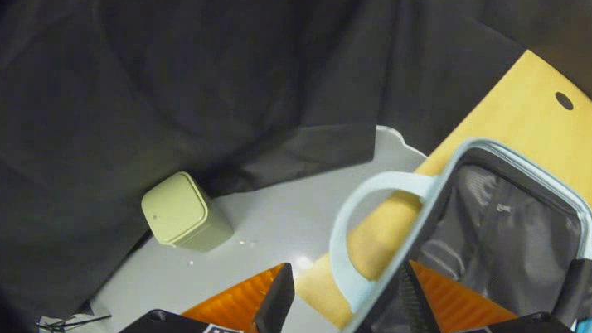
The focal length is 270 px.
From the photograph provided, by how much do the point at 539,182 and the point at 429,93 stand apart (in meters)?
0.716

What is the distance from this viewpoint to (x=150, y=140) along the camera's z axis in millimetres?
517

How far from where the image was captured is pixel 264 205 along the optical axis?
1000 mm

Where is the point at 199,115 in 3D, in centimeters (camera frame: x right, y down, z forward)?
(-21.3, -12.1, 53.9)

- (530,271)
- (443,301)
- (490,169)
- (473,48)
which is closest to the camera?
(443,301)

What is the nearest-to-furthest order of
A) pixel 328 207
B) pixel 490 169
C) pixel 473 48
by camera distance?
1. pixel 490 169
2. pixel 473 48
3. pixel 328 207

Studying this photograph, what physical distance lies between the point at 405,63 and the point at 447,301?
90.7 centimetres

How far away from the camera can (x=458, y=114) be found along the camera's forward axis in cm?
78.6

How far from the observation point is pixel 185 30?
343mm

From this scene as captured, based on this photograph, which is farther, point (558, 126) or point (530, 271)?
point (558, 126)

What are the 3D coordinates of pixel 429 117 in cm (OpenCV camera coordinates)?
(50.3, -21.6, 89.8)

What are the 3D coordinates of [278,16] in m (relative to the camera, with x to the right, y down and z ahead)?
(-0.050, -0.324, 0.435)

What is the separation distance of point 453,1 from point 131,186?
105.7 centimetres

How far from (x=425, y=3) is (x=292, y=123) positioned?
583 millimetres

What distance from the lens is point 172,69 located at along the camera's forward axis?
1.286ft

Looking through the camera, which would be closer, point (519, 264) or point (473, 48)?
point (519, 264)

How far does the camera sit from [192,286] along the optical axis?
885 millimetres

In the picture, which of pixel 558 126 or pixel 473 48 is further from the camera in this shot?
pixel 473 48

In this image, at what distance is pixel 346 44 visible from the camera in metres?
0.668

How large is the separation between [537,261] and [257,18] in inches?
23.28

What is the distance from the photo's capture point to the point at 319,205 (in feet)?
3.224

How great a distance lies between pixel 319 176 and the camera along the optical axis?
1037mm

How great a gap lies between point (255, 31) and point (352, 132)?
60.9cm
